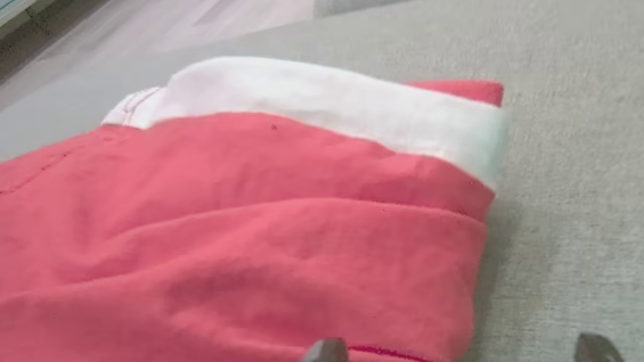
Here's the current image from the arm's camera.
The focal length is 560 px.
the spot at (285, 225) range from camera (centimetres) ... 14.0
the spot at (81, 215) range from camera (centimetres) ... 18.3
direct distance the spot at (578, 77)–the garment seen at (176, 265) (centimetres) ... 16.3
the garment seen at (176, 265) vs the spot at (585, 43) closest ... garment seen at (176, 265)
